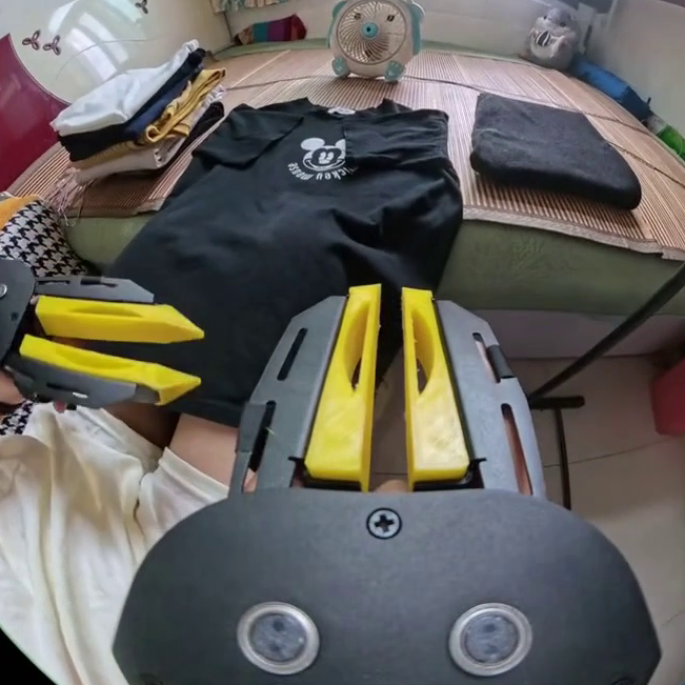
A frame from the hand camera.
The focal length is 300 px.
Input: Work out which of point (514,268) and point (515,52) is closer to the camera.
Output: point (514,268)
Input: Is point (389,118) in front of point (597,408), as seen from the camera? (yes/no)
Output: yes
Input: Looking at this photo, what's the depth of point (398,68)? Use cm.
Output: roughly 67.9 cm
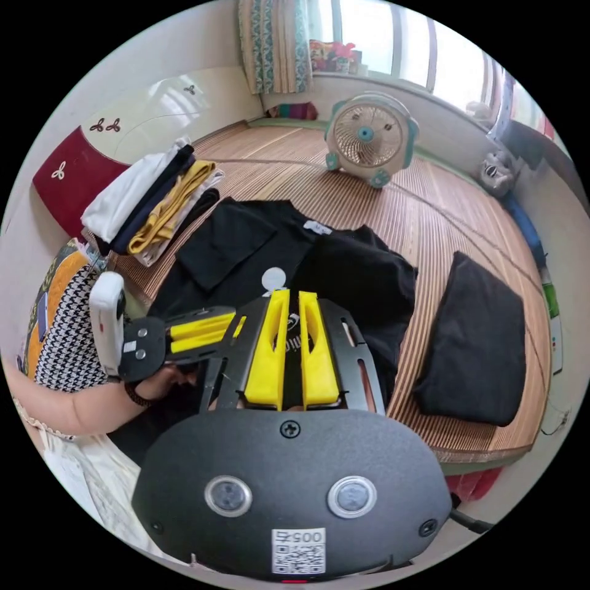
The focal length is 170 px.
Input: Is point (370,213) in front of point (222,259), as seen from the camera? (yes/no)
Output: no
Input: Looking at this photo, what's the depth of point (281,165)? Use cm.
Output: roughly 59.9 cm
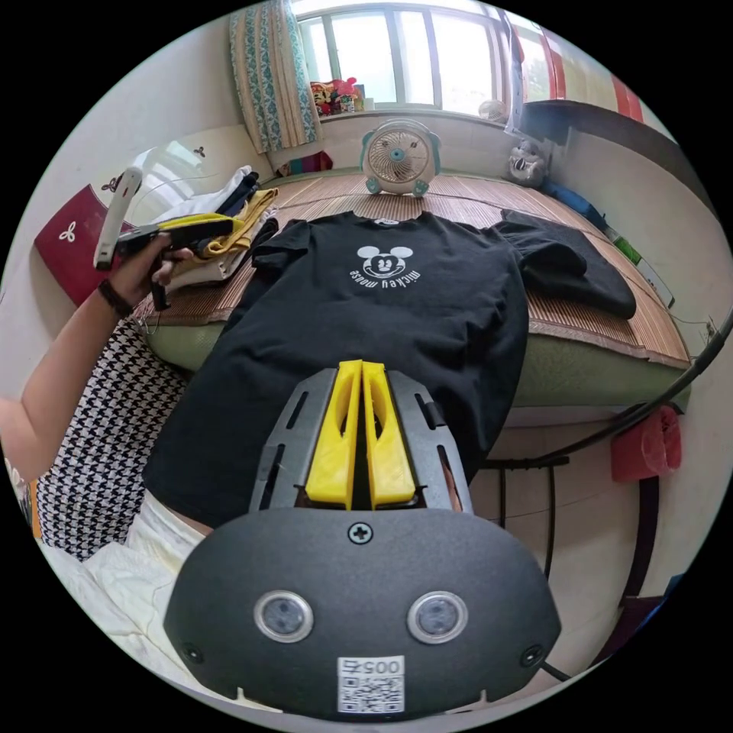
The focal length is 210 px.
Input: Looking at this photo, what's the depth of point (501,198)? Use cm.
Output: roughly 72.5 cm
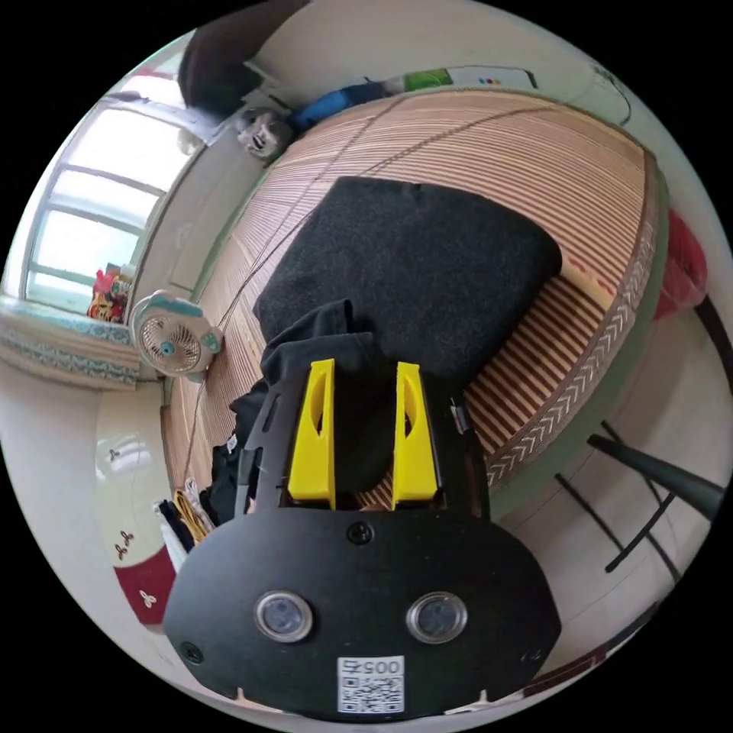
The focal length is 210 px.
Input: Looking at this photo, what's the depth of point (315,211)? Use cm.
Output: roughly 31.8 cm
